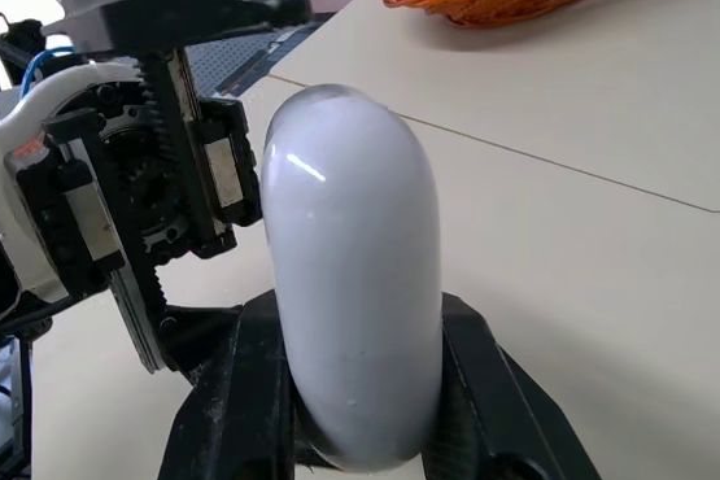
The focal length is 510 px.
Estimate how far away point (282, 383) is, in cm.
6.6
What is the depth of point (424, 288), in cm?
6.4
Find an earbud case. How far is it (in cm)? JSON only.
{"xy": [344, 196], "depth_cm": 6.0}
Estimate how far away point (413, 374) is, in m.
0.065
